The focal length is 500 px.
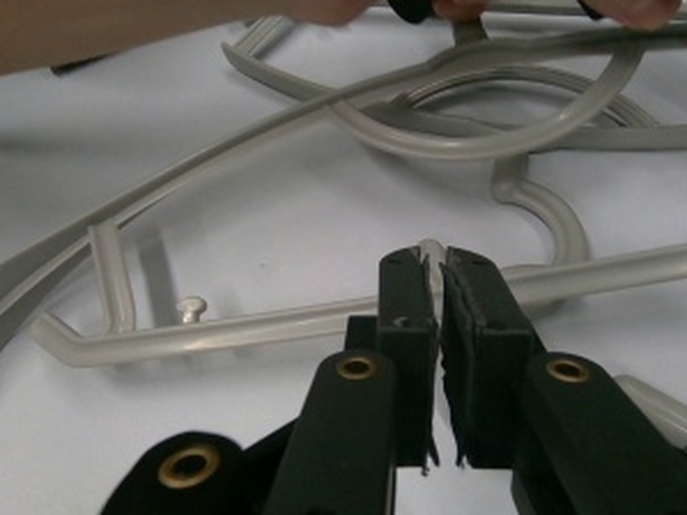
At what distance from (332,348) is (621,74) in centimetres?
14.3

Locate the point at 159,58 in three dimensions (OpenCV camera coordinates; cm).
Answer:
(-11.1, -12.1, 31.1)

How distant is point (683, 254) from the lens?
0.477 feet

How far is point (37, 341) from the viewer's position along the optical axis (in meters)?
0.197

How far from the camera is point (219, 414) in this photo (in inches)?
6.96

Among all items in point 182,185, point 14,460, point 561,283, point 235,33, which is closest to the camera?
point 561,283

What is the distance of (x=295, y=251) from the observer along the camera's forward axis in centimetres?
21.0

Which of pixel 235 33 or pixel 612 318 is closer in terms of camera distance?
pixel 612 318

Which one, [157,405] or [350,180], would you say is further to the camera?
[350,180]

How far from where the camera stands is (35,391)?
0.197 m

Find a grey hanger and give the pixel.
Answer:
[240,329]

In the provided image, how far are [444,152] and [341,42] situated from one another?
0.469 ft

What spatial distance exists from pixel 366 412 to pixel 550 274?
0.113 metres

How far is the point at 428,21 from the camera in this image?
0.938 ft

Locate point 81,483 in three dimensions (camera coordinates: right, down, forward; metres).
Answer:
(-0.087, 0.076, 0.174)

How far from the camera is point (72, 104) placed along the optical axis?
0.298m

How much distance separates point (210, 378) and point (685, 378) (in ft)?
0.533

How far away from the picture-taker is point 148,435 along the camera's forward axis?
178 mm
